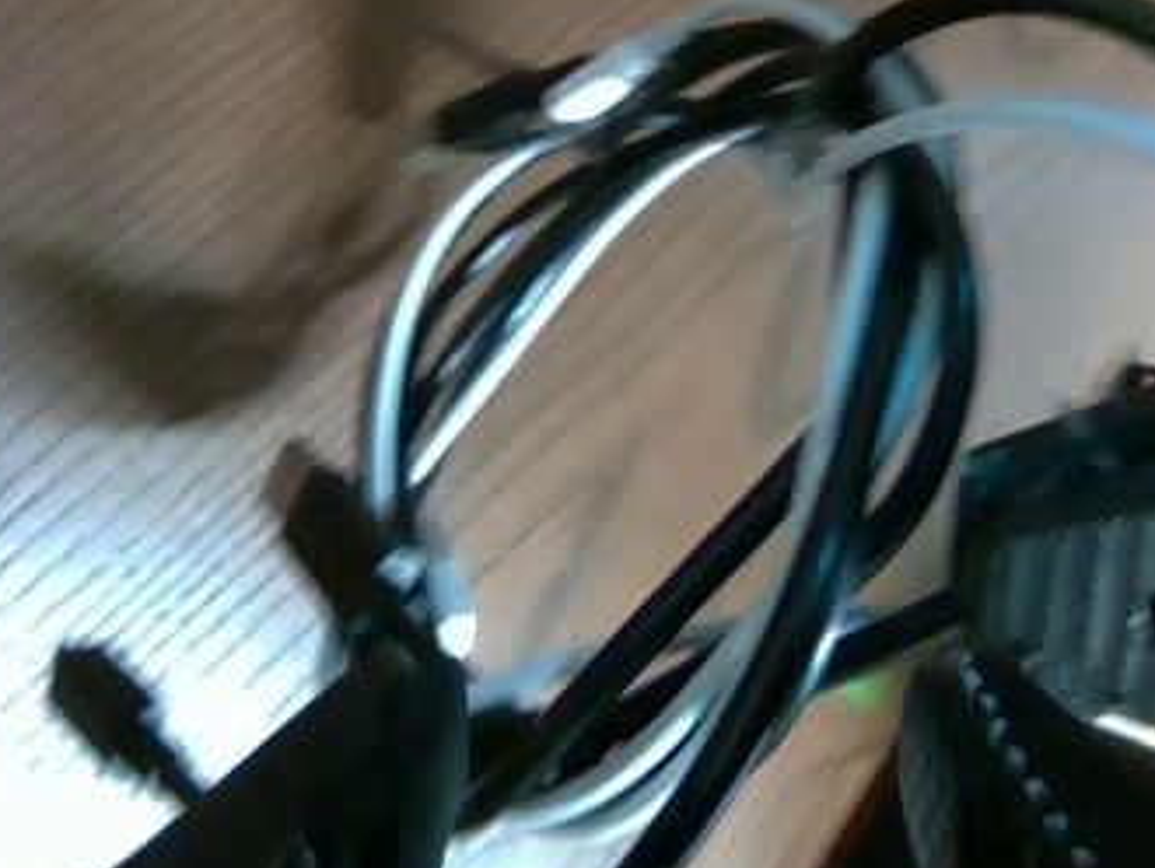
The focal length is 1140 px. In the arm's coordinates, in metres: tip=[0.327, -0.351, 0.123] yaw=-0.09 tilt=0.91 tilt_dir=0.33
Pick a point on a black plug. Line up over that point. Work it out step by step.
Black plug: pixel (99, 694)
Where the gripper would land: (57, 448)
Gap right in the picture ≈ 0.005 m
Gap up in the picture ≈ -0.043 m
Picture right, in the arm's axes = (cos(yaw), sin(yaw)) = (cos(-0.09), sin(-0.09)) = (0.996, -0.090)
Picture up, in the arm's axes = (-sin(yaw), cos(yaw)) = (0.090, 0.996)
Move = gap right × picture right + gap up × picture up = 0.005 × (0.996, -0.090) + (-0.043) × (0.090, 0.996) = (0.001, -0.043) m
Goal = tip + move = (0.327, -0.351) + (0.001, -0.043) = (0.328, -0.394) m
Distance to move = √(0.001² + (-0.043)²) = 0.043 m
Lined up before the move (within 0.02 m)? 0.043 ≥ 0.02, so no
